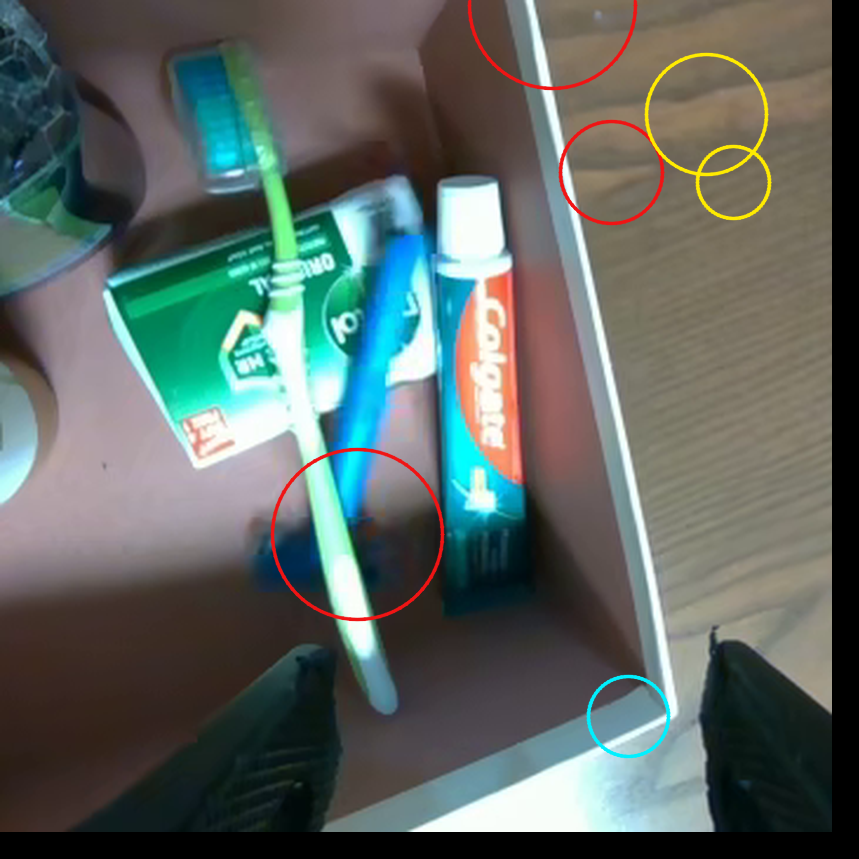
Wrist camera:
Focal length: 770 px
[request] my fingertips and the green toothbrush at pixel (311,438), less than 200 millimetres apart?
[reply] yes
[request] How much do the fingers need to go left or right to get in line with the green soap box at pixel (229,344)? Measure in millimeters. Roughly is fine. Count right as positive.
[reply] -74
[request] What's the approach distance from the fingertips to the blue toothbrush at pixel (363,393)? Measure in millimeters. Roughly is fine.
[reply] 126
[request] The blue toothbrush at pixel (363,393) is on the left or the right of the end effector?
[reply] left
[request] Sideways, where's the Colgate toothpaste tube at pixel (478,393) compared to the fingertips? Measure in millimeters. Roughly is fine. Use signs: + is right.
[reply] -7
